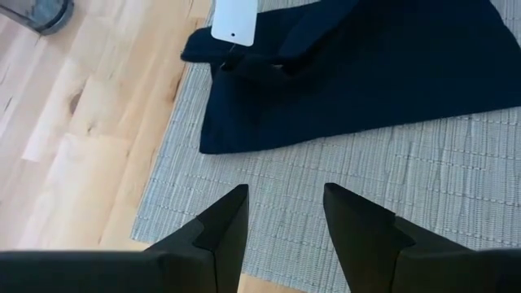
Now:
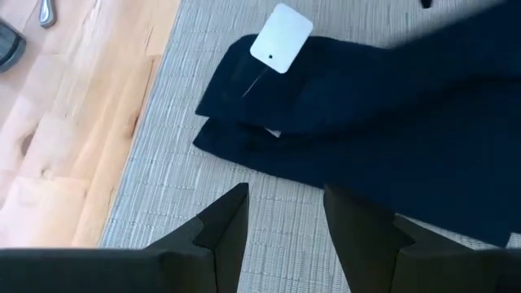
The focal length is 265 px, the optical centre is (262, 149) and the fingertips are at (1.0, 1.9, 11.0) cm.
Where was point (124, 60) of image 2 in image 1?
[167, 22]
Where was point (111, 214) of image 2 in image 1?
[152, 174]
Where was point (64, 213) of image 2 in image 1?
[108, 170]
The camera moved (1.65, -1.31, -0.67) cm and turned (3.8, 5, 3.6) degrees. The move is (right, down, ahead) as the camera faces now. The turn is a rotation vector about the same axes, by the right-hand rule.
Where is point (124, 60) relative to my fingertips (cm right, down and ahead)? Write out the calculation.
Same point in image 1: (167, 22)
Lens distortion: small
Without the rotation = (167, 22) rotated by (-3.8, -5, -3.6) degrees = (136, 46)
Disparity in y = 46 - 60 = -14 px
Pixels from centre = 46 - 149 = -103 px
Depth = (focal length * move down - pixels from centre * move ahead) / disparity = (265 * (-1.31) - (-103) * (-0.67)) / (-14) = (-347.15 - 69.01) / (-14) = -416.16 / (-14) = 29.7 cm
Right of the camera ~ -15.7 cm
Down from the camera ~ -10.0 cm
Offset = (right, down, depth) - fingertips = (-15.7, -10.0, 29.7) - (1.0, 1.9, 11.0) = (-16.7, -11.9, 18.7) cm
Is that point where the fingertips would close? no
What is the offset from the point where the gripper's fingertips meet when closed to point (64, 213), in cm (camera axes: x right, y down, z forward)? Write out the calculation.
Same point in image 1: (108, 170)
Lens distortion: small, but the shift is too small to rely on once the turn is undone
Depth by eye ~ 23.7 cm
Right of the camera ~ -18.0 cm
Down from the camera ~ 5.9 cm
Offset = (right, down, depth) - fingertips = (-18.0, 5.9, 23.7) - (1.0, 1.9, 11.0) = (-19.0, 4.0, 12.7) cm
Is that point where the fingertips would close? no
